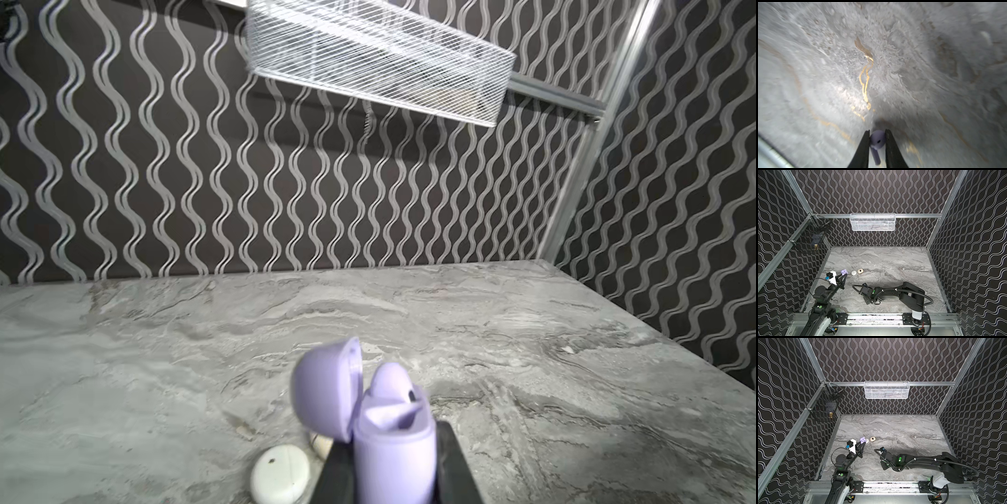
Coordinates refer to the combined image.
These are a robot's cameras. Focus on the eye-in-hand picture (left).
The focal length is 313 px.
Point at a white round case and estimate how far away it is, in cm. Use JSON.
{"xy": [280, 477], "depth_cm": 27.3}
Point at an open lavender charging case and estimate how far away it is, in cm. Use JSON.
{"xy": [394, 479], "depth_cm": 6.8}
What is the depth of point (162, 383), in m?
0.346
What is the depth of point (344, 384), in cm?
7.7
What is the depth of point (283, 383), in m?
0.377
